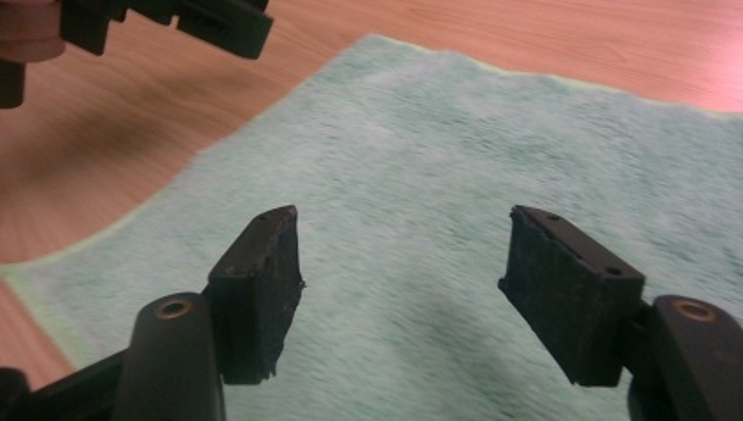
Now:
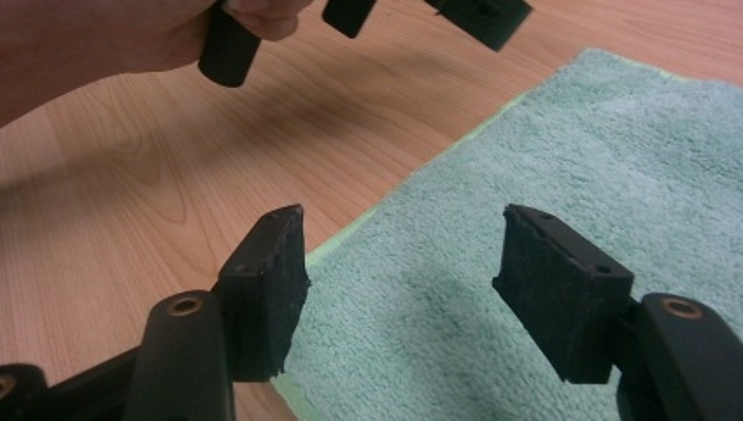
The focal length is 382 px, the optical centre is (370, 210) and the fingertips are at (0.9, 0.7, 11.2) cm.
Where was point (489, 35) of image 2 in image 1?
[239, 46]
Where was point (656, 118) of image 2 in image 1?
[397, 83]
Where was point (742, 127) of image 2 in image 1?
[448, 83]
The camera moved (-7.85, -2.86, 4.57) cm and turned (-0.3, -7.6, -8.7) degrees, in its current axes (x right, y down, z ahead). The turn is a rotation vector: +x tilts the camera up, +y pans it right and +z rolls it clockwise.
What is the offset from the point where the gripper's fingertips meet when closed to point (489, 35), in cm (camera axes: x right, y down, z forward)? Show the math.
Same point in image 1: (239, 46)
Lens distortion: small
Corrected for the turn = (239, 46) rotated by (0.3, 7.6, 8.7) degrees = (318, 35)
Disparity in x = 318 − 489 = -171 px
Pixels from centre = 318 − 370 = -52 px
Depth = (focal length × move right − pixels from centre × move ahead) / disparity = (382 × (-7.85) − (-52) × 4.57) / (-171) = (-2998.7 − (-237.64)) / (-171) = -2761.06 / (-171) = 16.1 cm
Right of the camera = (x − centre x) × depth / focal length = (489 − 370) × 16.1 / 382 = 5.0 cm
Down from the camera = (y − centre y) × depth / focal length = (35 − 210) × 16.1 / 382 = -7.4 cm
Offset = (right, down, depth) − fingertips = (5.0, -7.4, 16.1) − (0.9, 0.7, 11.2) = (4.1, -8.1, 4.9) cm
Between the fingers? no
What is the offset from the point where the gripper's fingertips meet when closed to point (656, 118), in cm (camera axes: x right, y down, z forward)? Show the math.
Same point in image 1: (397, 83)
Lens distortion: small
Corrected for the turn = (397, 83) rotated by (0.3, 7.6, 8.7) degrees = (468, 88)
Disparity in x = 468 − 656 = -188 px
Pixels from centre = 468 − 370 = 98 px
Depth = (focal length × move right − pixels from centre × move ahead) / disparity = (382 × (-7.85) − 98 × 4.57) / (-188) = (-2998.7 − 447.86) / (-188) = -3446.56 / (-188) = 18.3 cm
Right of the camera = (x − centre x) × depth / focal length = (656 − 370) × 18.3 / 382 = 13.7 cm
Down from the camera = (y − centre y) × depth / focal length = (118 − 210) × 18.3 / 382 = -4.4 cm
Offset = (right, down, depth) − fingertips = (13.7, -4.4, 18.3) − (0.9, 0.7, 11.2) = (12.8, -5.1, 7.1) cm
Between the fingers? no
